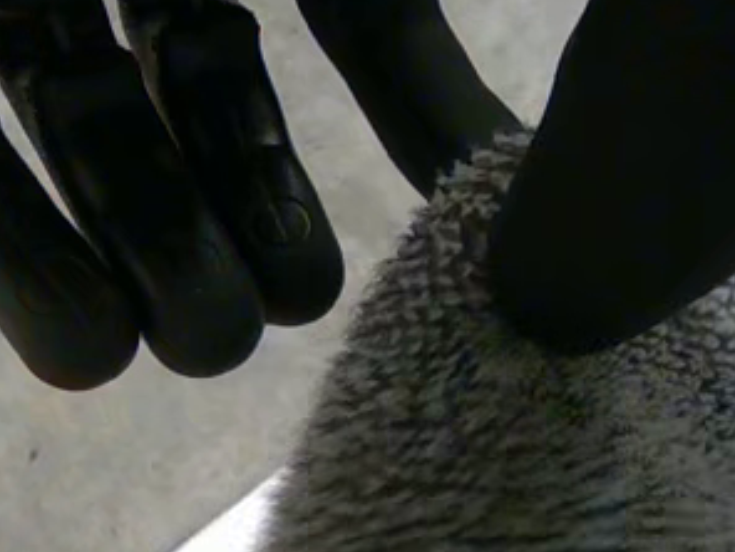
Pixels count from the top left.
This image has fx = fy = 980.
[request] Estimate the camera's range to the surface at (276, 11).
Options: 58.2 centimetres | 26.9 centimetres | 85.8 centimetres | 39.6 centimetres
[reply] 58.2 centimetres
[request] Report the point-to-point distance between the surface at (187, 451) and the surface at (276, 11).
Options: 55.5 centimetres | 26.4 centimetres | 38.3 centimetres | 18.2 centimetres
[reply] 26.4 centimetres
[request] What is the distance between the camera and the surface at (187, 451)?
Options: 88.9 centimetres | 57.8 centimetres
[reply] 57.8 centimetres
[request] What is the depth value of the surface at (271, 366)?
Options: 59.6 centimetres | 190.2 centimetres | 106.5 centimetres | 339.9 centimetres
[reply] 59.6 centimetres
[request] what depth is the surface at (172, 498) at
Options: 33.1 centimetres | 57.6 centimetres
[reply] 57.6 centimetres
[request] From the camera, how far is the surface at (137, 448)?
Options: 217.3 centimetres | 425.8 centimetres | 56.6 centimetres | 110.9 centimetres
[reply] 56.6 centimetres
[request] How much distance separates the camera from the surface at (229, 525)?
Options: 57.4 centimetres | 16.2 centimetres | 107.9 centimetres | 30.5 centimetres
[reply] 57.4 centimetres
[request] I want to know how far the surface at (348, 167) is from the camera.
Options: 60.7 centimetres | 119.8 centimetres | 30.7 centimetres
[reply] 60.7 centimetres
